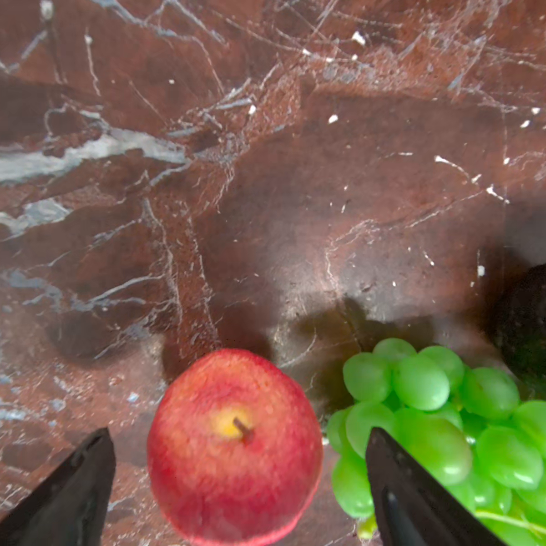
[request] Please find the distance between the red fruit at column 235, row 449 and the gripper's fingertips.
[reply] 0.6 centimeters.
